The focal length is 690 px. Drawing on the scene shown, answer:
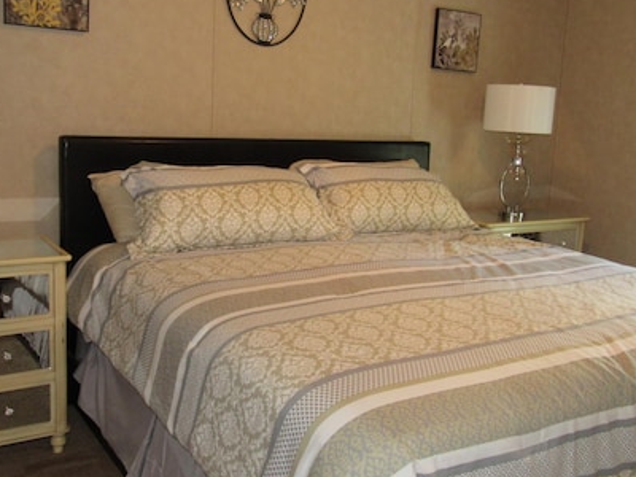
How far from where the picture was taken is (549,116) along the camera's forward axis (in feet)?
12.9

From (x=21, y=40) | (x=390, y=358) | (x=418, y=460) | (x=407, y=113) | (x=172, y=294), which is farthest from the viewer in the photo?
(x=407, y=113)

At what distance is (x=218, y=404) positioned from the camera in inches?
67.7

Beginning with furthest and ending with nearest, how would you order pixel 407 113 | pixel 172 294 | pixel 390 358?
1. pixel 407 113
2. pixel 172 294
3. pixel 390 358

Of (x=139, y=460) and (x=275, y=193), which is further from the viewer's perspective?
(x=275, y=193)

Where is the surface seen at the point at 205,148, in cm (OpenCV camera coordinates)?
(-52, -42, 319)

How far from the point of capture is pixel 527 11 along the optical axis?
436 cm

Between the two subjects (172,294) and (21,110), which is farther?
(21,110)

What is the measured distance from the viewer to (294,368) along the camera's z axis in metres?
1.59

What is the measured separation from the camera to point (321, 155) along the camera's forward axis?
3.57 m

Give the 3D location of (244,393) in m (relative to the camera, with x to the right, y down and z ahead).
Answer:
(-0.17, 0.37, 1.63)

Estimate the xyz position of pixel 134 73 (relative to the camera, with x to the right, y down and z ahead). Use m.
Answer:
(-0.82, -0.74, 3.08)

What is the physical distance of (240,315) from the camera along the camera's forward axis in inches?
75.5

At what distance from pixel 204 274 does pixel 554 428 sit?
4.06 feet

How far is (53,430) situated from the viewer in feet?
8.42

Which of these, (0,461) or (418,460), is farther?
(0,461)

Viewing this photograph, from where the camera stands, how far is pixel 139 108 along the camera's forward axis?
3116 millimetres

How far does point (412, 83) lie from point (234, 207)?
5.58ft

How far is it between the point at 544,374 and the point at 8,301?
1.84 m

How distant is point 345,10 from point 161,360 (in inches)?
92.1

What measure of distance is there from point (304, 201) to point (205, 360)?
1.25m

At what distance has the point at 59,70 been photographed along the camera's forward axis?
2.91m

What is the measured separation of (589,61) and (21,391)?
150 inches
